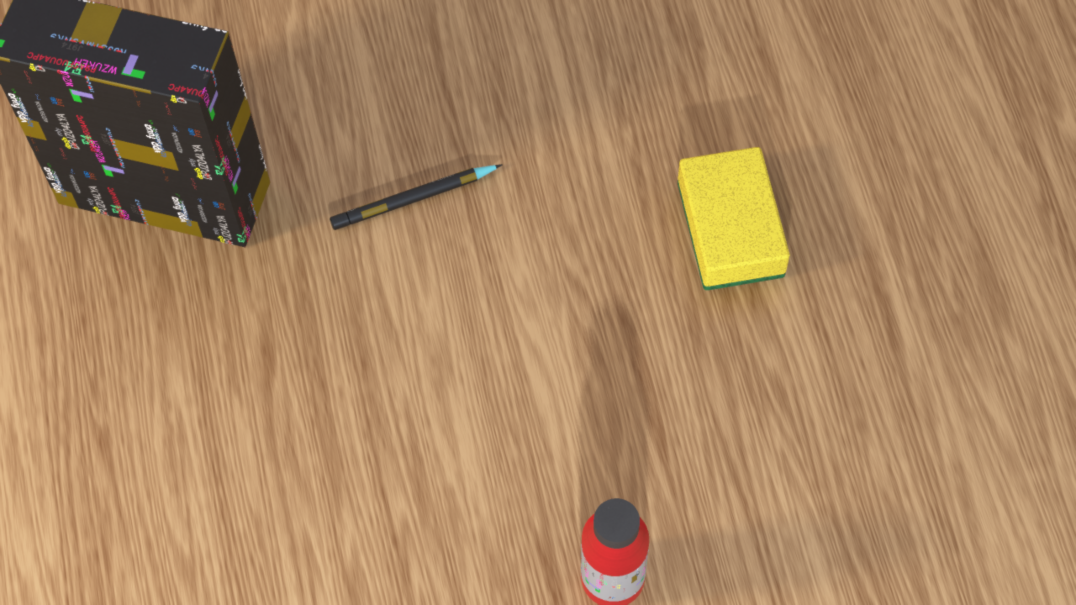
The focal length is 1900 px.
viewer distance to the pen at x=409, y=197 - 146 centimeters
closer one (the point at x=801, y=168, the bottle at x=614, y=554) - the bottle at x=614, y=554
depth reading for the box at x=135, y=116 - 131 centimeters
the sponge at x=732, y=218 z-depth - 142 centimeters
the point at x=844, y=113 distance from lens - 150 centimeters
